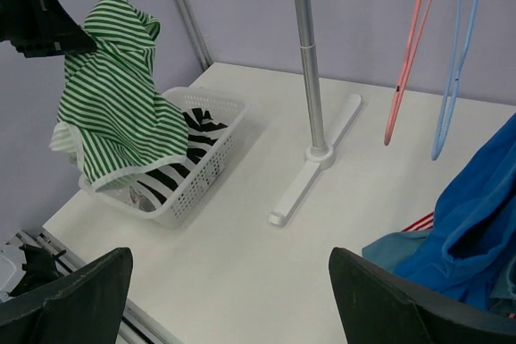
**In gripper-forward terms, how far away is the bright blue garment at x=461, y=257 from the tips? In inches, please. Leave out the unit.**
4.1

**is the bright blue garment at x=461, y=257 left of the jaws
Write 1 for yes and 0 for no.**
0

